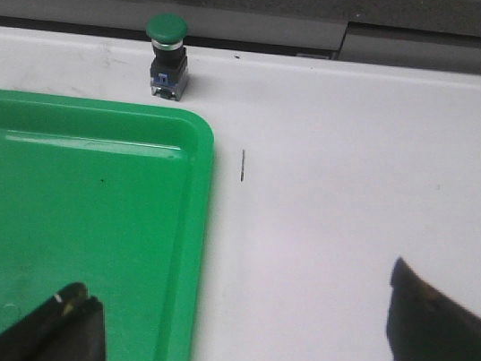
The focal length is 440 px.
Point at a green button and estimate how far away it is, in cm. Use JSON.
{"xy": [166, 29], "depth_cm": 40.4}
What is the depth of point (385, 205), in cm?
40.3
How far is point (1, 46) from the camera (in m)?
0.481
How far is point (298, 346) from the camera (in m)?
0.322
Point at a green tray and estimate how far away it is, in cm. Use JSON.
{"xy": [72, 190], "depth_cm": 37.9}
